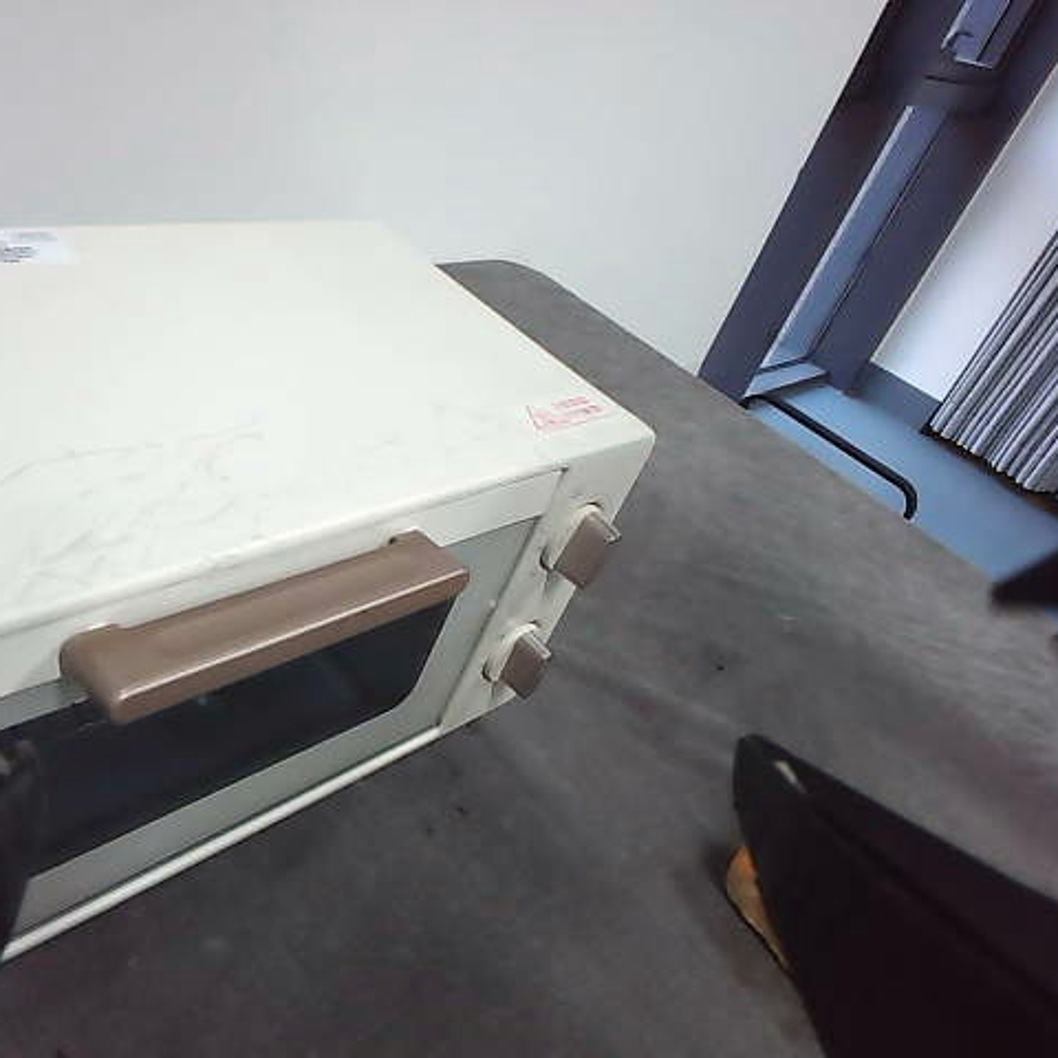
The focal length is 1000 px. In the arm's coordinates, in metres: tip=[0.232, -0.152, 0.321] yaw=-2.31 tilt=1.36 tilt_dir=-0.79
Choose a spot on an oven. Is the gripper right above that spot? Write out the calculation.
Oven: pixel (111, 466)
Going straight down, the gripper lands: below the picture
Gap right in the picture ≈ -0.072 m
Gap up in the picture ≈ 0.186 m
Picture right, in the arm's axes = (cos(yaw), sin(yaw)) = (cos(-2.31), sin(-2.31)) = (-0.674, -0.739)
Picture up, in the arm's axes = (-sin(yaw), cos(yaw)) = (0.739, -0.674)
Move = gap right × picture right + gap up × picture up = -0.072 × (-0.674, -0.739) + 0.186 × (0.739, -0.674) = (0.186, -0.072) m
Goal = tip + move = (0.232, -0.152) + (0.186, -0.072) = (0.418, -0.224) m
Length of the move = √(0.186² + (-0.072)²) = 0.199 m
Lined up (within 0.02 m)? 0.199 ≥ 0.02, so no
